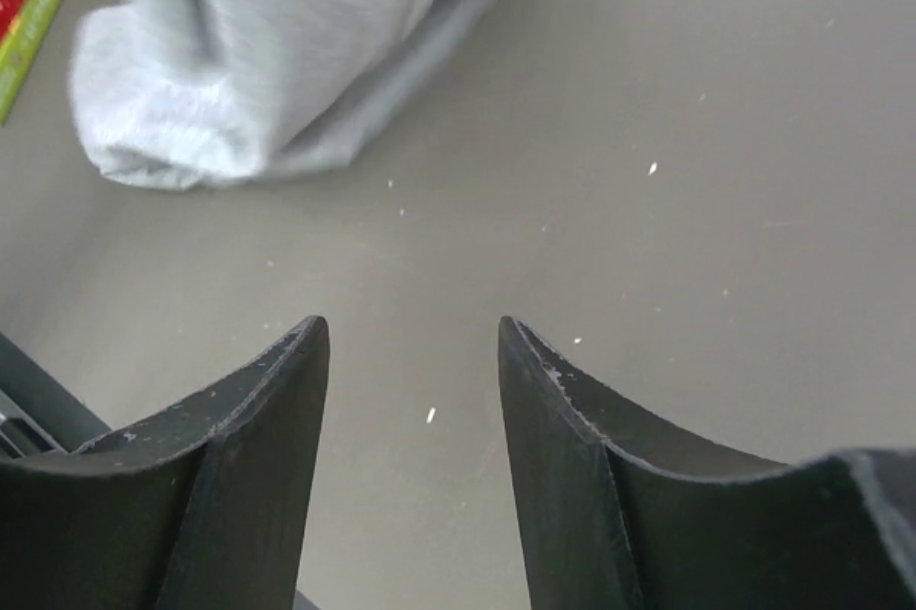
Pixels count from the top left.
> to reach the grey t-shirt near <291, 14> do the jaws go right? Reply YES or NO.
NO.
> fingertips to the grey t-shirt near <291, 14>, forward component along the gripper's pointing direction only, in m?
0.208
